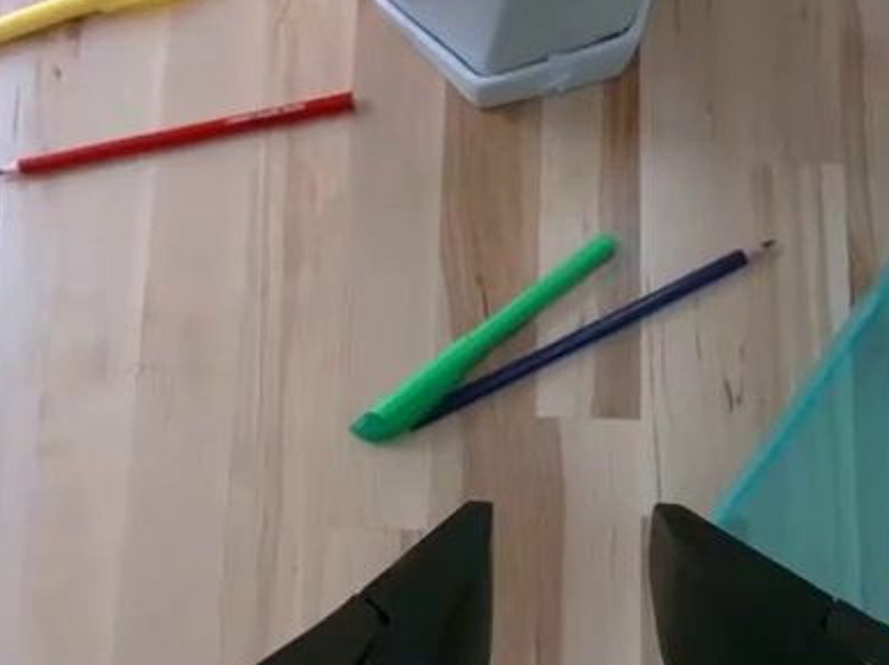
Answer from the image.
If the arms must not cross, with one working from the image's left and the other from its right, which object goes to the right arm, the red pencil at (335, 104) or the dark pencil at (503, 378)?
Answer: The dark pencil.
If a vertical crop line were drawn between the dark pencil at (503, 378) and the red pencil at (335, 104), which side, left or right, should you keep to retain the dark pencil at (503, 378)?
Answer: Right.
